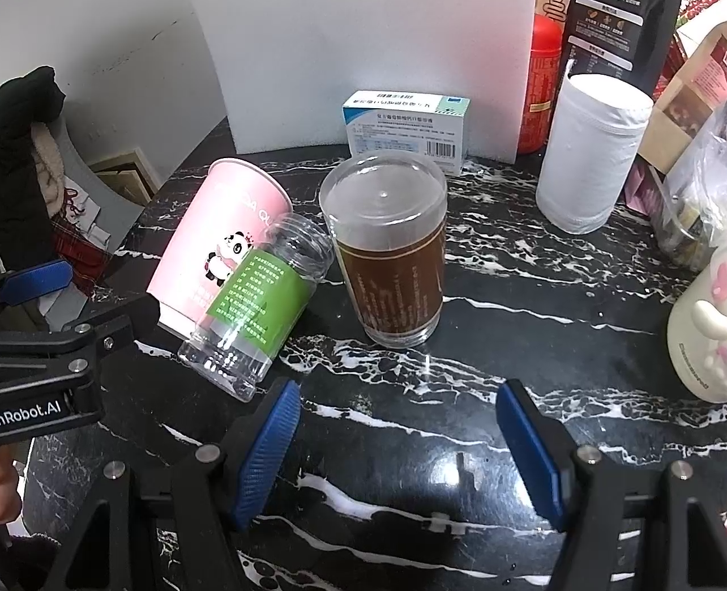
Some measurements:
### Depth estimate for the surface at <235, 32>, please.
0.281 metres

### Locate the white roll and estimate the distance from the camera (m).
<592, 153>, 0.204 metres

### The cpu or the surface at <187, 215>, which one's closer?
I can't spot any cpu.

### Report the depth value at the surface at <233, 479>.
0.073 metres

